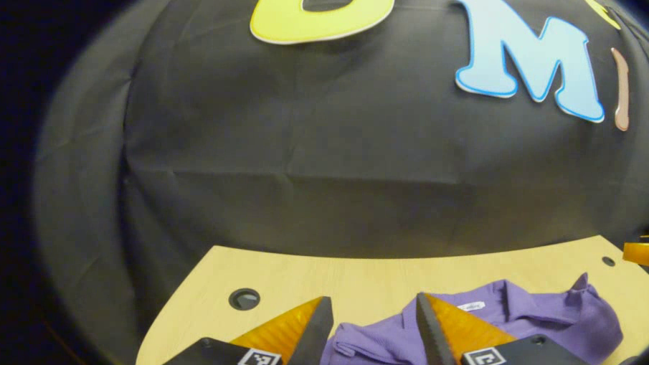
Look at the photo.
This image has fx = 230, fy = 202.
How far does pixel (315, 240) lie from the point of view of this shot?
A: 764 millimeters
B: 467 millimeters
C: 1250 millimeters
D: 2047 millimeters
B: 467 millimeters
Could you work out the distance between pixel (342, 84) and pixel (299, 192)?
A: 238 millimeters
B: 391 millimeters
A: 238 millimeters
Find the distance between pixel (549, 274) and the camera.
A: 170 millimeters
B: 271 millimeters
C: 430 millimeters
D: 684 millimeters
B: 271 millimeters
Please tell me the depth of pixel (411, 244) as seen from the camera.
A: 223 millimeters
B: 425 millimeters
B: 425 millimeters
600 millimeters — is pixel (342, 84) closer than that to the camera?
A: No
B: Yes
B: Yes
